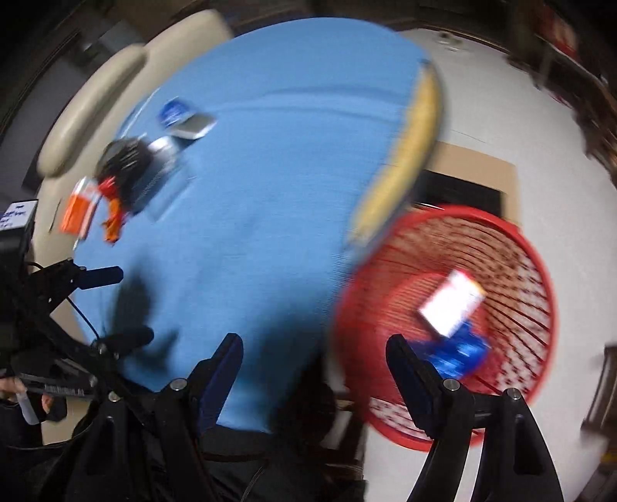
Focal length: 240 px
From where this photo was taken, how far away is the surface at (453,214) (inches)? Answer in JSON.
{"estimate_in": 7.8}
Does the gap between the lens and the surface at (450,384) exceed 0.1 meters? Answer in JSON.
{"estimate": false}
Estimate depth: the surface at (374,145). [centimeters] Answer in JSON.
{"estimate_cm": 18.6}
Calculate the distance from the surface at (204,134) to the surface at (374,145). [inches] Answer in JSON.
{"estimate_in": 9.4}
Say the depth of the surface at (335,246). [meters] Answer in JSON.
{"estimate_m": 0.175}
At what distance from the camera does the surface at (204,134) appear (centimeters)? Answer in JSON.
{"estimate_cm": 27.0}
